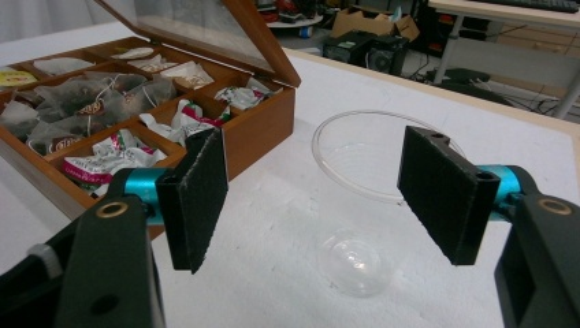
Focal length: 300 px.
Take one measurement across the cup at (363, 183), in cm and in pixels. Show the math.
Real size ≈ 10.8 cm
Edge pixels: (340, 290), (380, 111)
Size in the image = √((380 − 340)² + (290 − 111)²) = 183 px
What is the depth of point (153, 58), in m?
0.35
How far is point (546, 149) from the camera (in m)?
0.31
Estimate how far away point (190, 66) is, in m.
0.32
